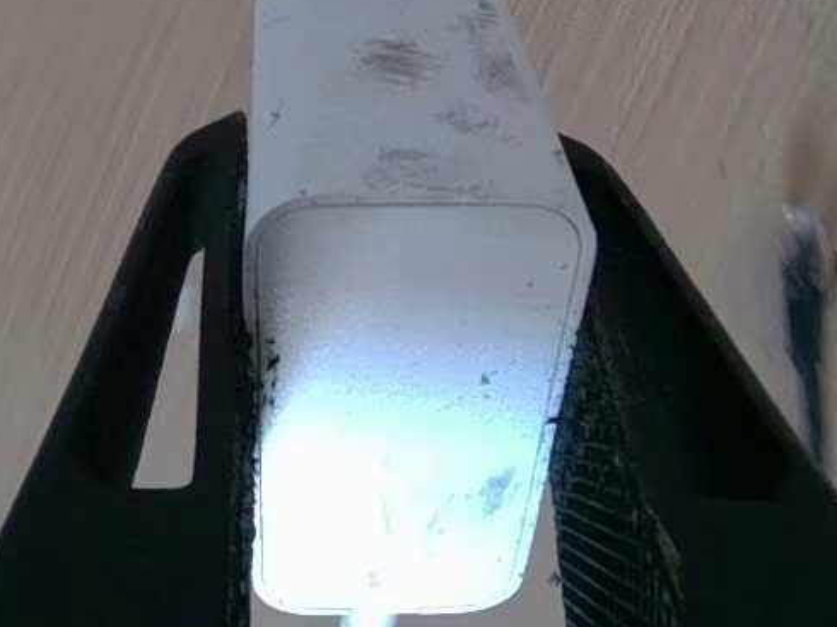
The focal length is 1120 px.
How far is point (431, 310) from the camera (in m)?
0.095
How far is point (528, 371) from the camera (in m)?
0.099
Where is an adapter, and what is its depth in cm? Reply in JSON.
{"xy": [415, 315], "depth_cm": 9.6}
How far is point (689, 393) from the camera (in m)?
0.090
